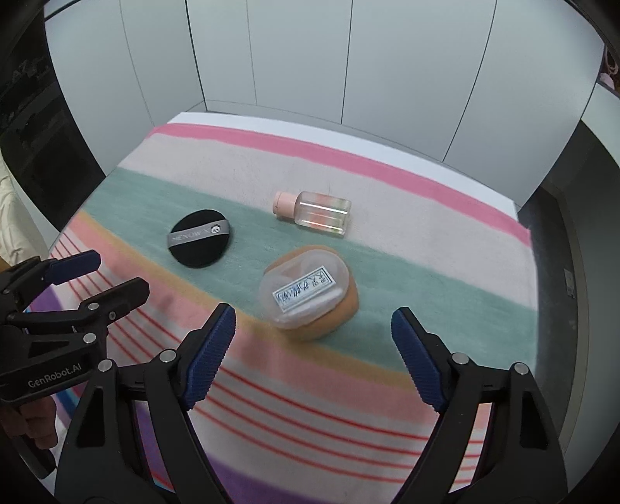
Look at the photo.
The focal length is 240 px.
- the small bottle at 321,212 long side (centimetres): 6.0
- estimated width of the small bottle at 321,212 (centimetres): 2.7
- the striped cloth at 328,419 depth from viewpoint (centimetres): 12.1
